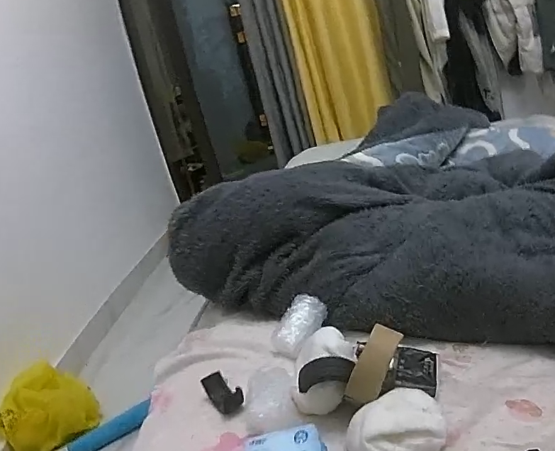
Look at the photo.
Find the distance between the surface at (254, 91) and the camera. It's about 2624 millimetres away.
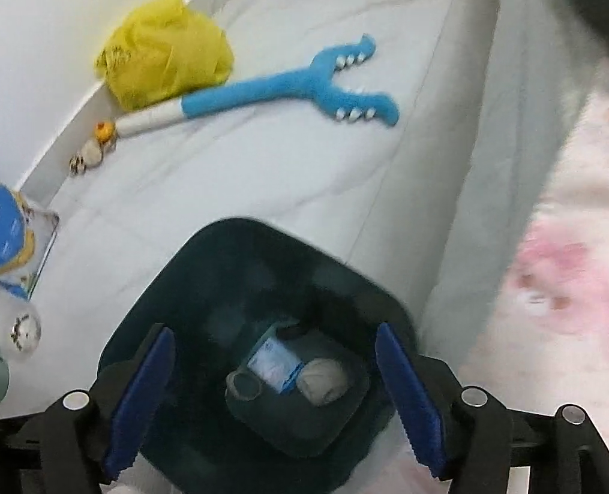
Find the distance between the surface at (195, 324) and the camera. It's about 392 millimetres away.
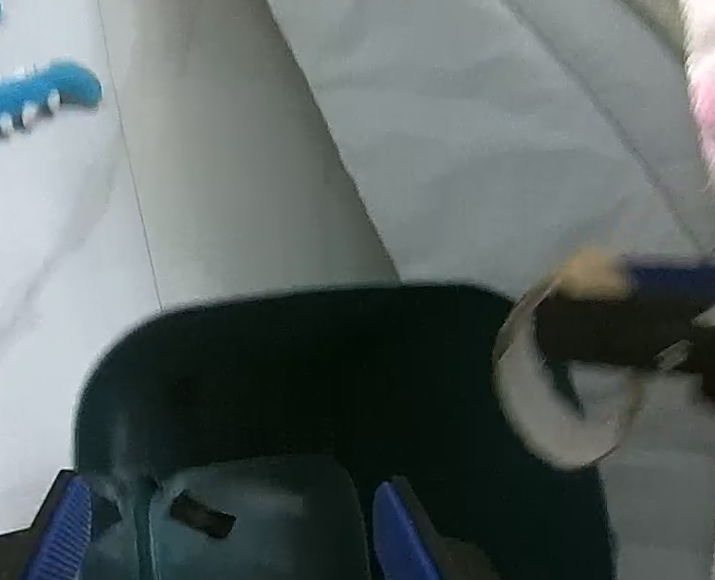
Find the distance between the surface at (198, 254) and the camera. It's about 554 millimetres away.
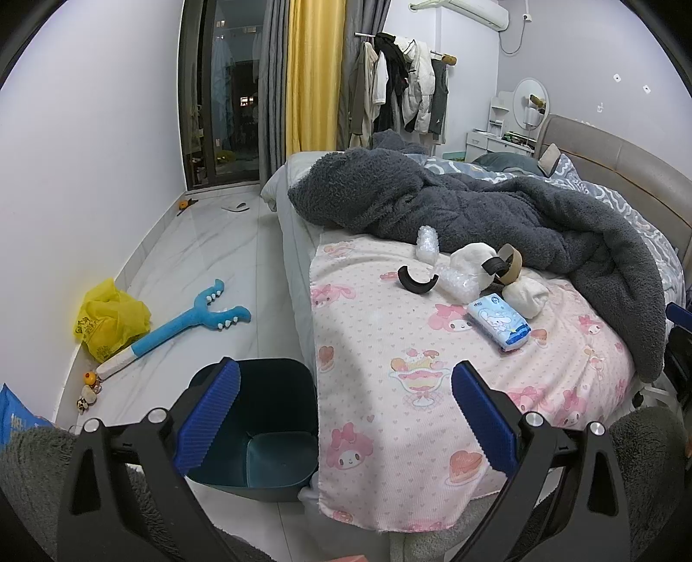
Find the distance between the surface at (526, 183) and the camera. It's about 488 millimetres away.
